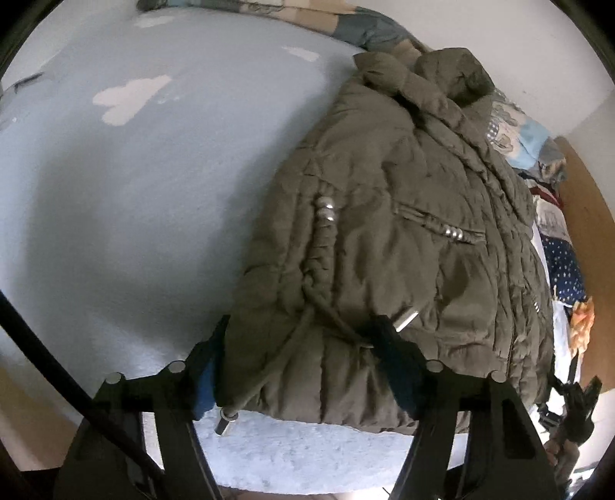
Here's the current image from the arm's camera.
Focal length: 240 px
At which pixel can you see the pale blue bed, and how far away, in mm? x=154, y=192, 139 millimetres
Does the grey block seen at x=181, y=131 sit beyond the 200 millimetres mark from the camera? Grey block not found
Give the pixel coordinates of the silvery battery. Can't see any silvery battery
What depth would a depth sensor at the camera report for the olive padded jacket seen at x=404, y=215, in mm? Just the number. 165
